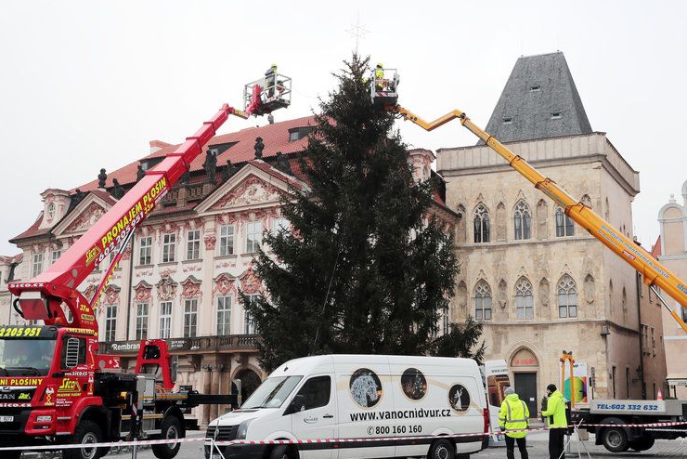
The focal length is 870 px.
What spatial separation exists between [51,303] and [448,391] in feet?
27.7

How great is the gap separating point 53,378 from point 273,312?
24.0 feet

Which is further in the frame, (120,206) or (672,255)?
(672,255)

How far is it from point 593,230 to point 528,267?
17.7 meters

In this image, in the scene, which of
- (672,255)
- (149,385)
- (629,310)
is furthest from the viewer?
(629,310)

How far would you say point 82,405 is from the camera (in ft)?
58.3

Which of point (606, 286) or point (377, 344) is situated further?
point (606, 286)

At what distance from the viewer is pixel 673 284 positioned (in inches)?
913

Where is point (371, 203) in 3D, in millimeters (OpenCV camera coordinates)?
(776, -698, 23719)

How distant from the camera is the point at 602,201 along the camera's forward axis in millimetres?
41820

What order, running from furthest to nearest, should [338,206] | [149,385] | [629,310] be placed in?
[629,310], [338,206], [149,385]

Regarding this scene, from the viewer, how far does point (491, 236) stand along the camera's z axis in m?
43.7

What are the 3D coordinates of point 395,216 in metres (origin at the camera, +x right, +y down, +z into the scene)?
(1.34, -0.33, 22.49)

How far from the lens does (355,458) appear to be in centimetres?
1679

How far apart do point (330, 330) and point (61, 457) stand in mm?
6986

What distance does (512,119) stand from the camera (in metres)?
46.8

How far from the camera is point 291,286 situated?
22890 millimetres

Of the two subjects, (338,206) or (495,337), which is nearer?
(338,206)

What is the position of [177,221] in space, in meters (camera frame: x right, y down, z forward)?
(-8.69, -0.42, 46.08)

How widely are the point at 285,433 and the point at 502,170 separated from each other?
30233 mm

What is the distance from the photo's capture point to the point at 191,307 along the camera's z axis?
146 ft

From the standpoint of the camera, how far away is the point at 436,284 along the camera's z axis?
22.9 m

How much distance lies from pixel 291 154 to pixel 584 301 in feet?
52.3
